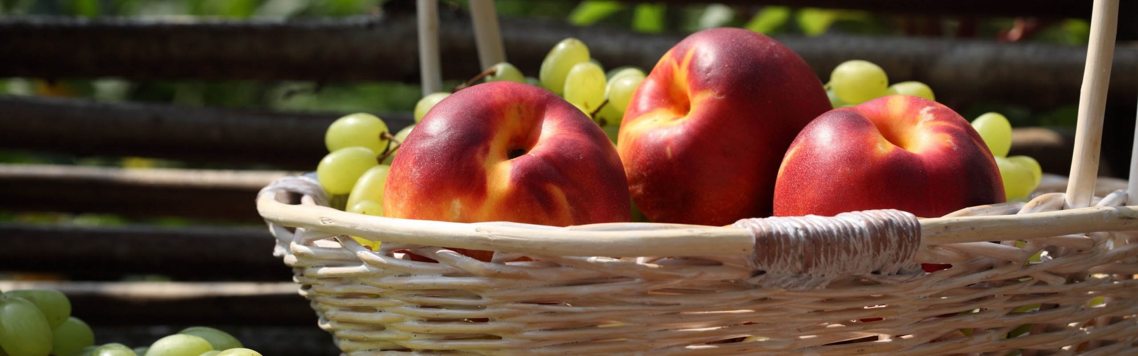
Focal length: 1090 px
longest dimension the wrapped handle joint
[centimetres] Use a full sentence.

The estimate for the length of the wrapped handle joint is 4.7 cm.

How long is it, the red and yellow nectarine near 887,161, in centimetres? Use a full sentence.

The longest measurement of the red and yellow nectarine near 887,161 is around 7.0 cm.

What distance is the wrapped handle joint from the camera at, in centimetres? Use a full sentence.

The range from the camera to the wrapped handle joint is 30.7 cm.

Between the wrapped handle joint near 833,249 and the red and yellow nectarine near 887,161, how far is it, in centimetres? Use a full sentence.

The straight-line distance between the red and yellow nectarine near 887,161 and the wrapped handle joint near 833,249 is 5.7 cm.

